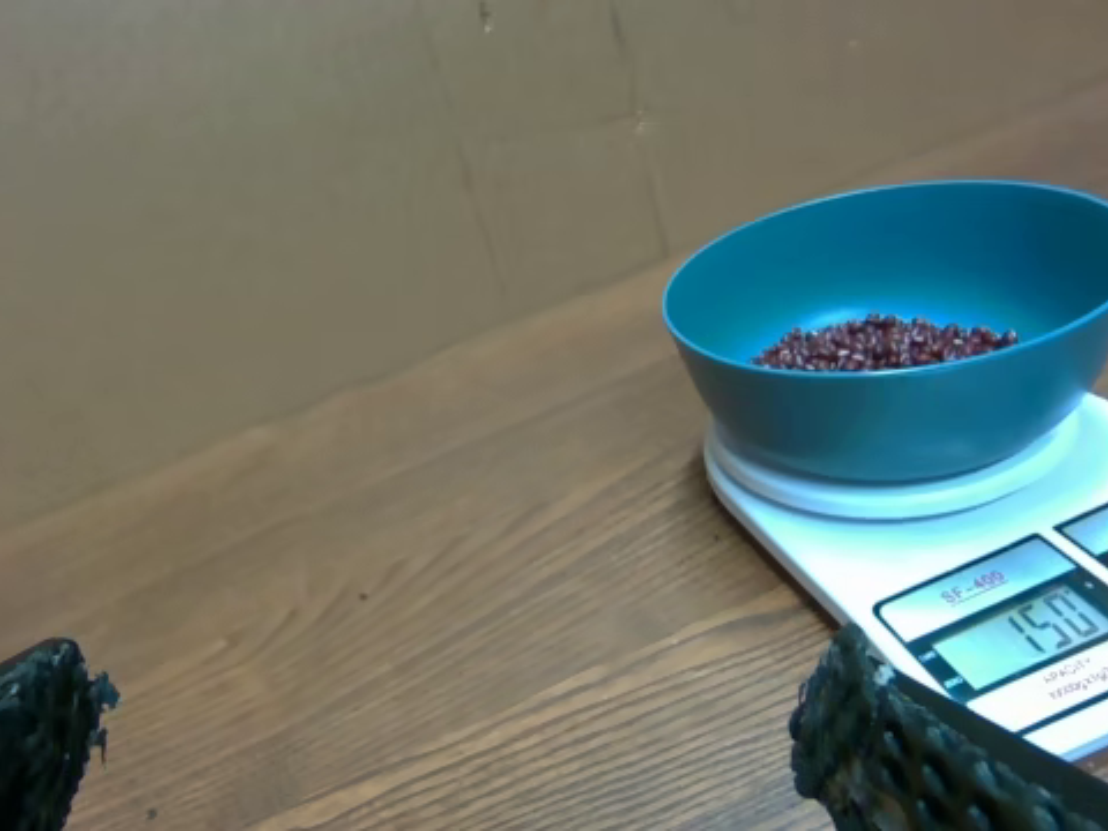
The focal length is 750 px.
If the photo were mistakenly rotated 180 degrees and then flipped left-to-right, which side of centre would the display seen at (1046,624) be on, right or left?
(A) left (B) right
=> B
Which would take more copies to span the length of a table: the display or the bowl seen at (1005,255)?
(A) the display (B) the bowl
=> A
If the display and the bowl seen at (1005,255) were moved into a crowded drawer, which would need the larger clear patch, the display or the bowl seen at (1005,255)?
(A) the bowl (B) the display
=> A
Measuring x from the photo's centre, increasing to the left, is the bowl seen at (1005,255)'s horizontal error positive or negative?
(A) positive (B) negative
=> B
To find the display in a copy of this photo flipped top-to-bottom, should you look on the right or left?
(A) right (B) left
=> A
